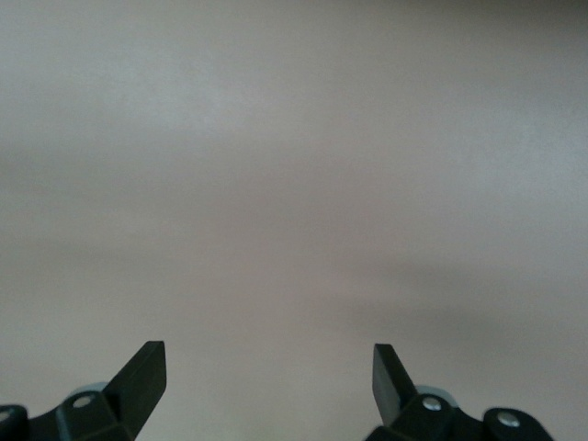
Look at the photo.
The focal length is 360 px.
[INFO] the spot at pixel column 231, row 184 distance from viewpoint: 56.2 centimeters.
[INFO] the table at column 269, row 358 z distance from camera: 61.0 centimeters.
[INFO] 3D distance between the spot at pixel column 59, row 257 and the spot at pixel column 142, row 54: 36.2 centimeters.
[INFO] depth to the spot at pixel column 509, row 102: 52.2 centimeters.
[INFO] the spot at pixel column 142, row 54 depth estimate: 53.4 centimeters.
